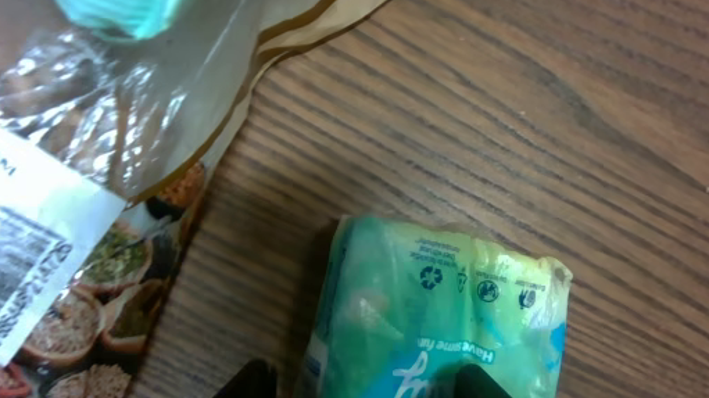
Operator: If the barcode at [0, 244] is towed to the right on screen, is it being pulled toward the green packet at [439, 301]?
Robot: yes
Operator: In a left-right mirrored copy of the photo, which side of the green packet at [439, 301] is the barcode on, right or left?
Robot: right
